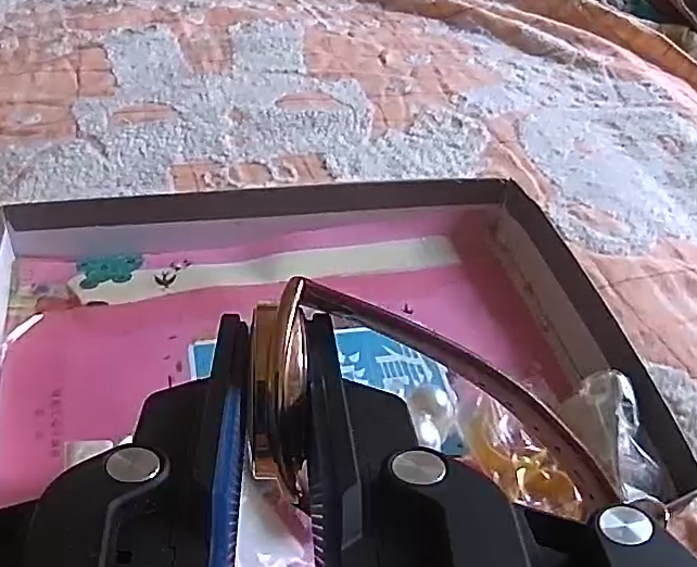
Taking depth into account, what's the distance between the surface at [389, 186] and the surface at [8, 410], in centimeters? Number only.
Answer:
23.8
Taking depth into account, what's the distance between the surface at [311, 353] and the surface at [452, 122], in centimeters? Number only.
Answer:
43.7
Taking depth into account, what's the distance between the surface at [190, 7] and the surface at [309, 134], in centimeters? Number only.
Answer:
24.3
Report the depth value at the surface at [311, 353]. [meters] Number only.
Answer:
0.106
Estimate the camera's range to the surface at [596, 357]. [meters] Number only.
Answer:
0.329
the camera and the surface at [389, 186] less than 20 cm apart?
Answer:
no
